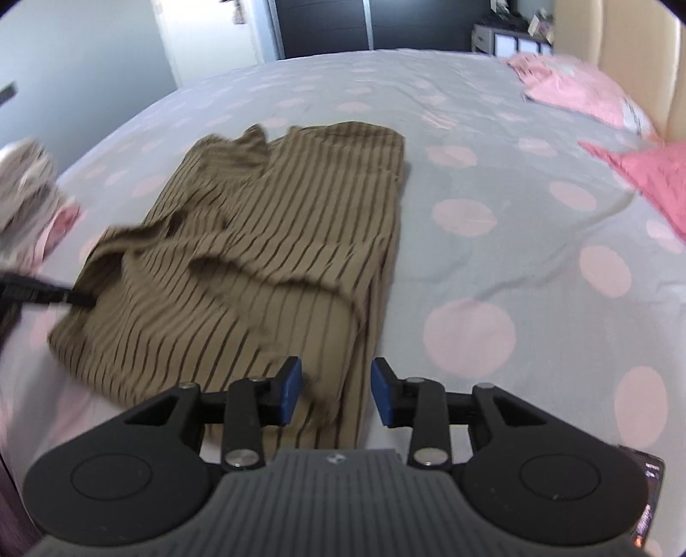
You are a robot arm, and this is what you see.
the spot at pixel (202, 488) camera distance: 0.046 meters
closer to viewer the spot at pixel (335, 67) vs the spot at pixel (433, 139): The spot at pixel (433, 139)
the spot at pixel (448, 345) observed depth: 0.222 meters
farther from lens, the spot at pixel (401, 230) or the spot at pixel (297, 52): The spot at pixel (297, 52)
